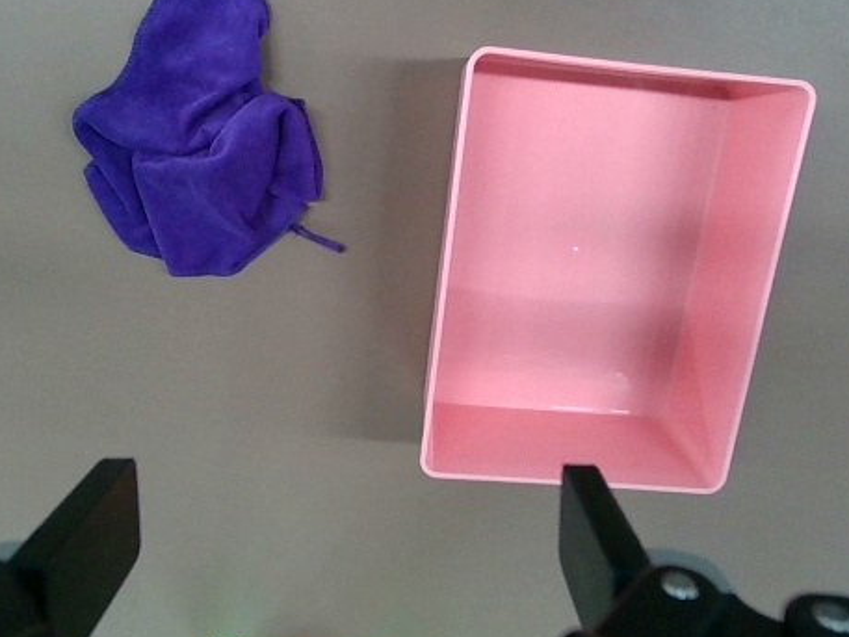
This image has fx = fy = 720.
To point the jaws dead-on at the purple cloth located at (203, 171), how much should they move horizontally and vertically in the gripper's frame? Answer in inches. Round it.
5 in left, 2 in up

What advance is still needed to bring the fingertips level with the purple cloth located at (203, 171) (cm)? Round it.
39 cm

